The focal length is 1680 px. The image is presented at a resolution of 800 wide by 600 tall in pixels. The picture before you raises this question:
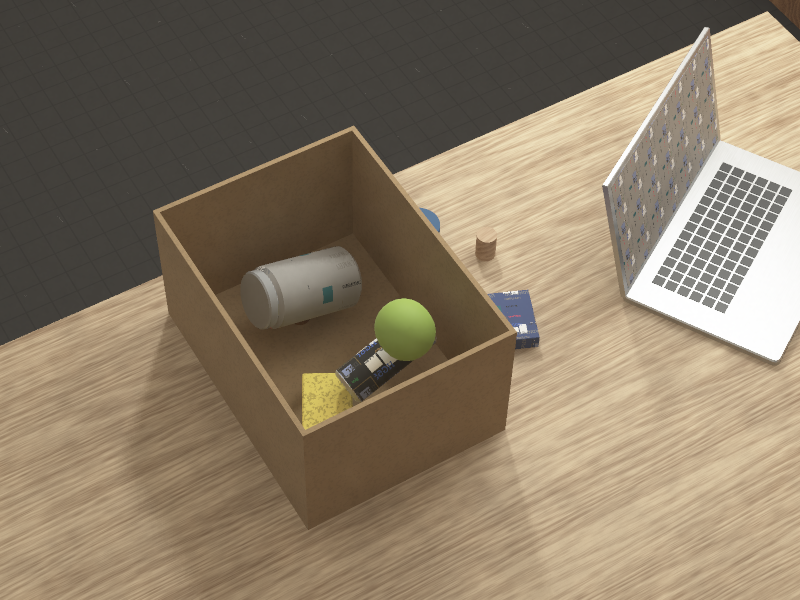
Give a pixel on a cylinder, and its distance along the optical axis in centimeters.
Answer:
(486, 244), 238.3 centimeters

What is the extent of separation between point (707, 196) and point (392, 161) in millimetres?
1338

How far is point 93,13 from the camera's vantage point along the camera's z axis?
399.3cm

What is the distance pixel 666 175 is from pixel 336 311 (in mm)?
506

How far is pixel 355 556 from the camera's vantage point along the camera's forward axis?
2.12 m

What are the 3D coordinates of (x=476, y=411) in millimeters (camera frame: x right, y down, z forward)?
(98, 143, 2158)

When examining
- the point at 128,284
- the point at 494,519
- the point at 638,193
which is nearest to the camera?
the point at 494,519

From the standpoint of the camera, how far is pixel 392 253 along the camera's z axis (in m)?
2.33

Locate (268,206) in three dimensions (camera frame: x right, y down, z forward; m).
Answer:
(-0.179, -0.127, 2.286)

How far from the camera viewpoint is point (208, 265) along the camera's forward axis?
230.8 centimetres

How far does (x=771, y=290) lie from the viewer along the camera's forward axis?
237.6 centimetres

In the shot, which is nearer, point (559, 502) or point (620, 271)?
point (559, 502)

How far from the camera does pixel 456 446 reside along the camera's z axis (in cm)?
219.9

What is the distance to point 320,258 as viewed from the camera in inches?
89.47

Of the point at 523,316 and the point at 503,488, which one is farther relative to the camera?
the point at 523,316

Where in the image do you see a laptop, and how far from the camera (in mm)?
(706, 222), 2448 mm

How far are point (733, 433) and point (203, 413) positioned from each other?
27.84 inches

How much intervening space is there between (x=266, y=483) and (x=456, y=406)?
0.897 ft

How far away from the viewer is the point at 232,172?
369.6 cm
